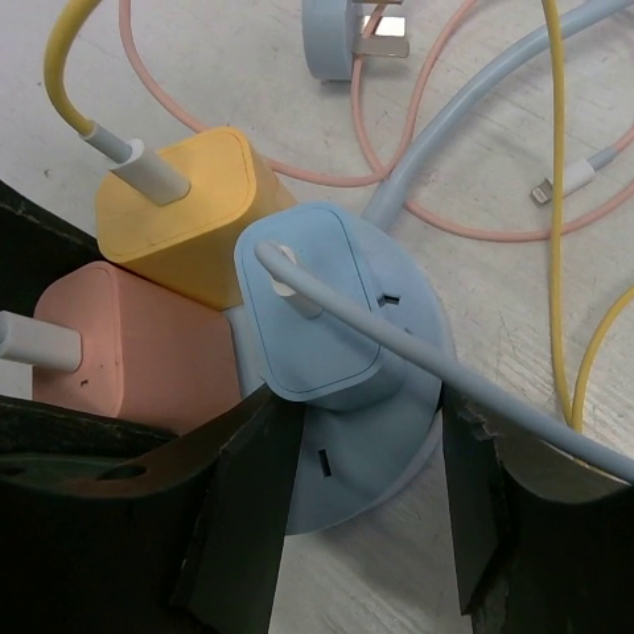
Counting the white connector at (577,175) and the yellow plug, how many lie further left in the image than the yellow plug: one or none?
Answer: none
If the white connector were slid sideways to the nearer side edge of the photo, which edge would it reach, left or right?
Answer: right
